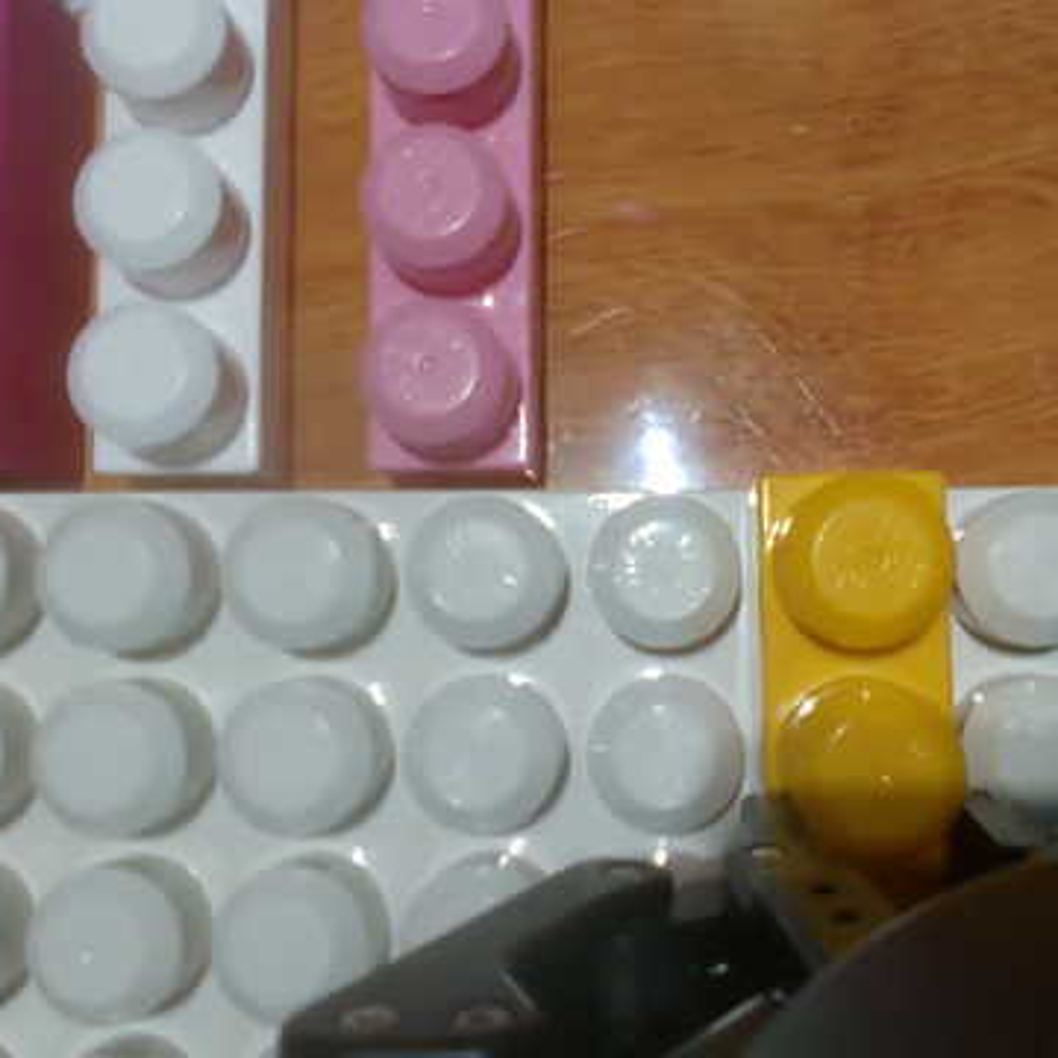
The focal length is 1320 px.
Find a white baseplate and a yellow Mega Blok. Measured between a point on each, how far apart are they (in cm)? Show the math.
White baseplate: pixel (580, 662), depth ≈ 23.9 cm
Yellow Mega Blok: pixel (865, 765), depth ≈ 18.2 cm
Difference in the image plane ≈ 4.3 cm
Depth difference = 23.9 − 18.2 = 5.7 cm
Straight-line distance = √(difference in the image plane² + depth difference²) = √(4.3² + 5.7²) = 7.1 cm
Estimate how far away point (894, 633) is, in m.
0.189
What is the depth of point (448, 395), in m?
0.231
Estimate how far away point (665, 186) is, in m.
0.273
